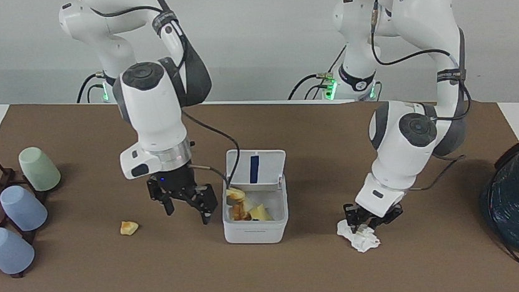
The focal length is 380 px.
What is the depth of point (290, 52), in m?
1.856
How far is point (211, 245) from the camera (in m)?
0.949
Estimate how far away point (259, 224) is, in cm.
86.5
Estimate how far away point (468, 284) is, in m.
0.903
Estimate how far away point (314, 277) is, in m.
0.905
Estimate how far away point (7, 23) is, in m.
1.669
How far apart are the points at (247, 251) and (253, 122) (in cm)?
43.6
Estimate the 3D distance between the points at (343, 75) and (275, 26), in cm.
56.6
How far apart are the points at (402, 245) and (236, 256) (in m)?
0.413
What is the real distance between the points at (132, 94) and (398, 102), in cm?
51.2
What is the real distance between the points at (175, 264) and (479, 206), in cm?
80.3
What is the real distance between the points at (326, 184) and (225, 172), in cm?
33.1
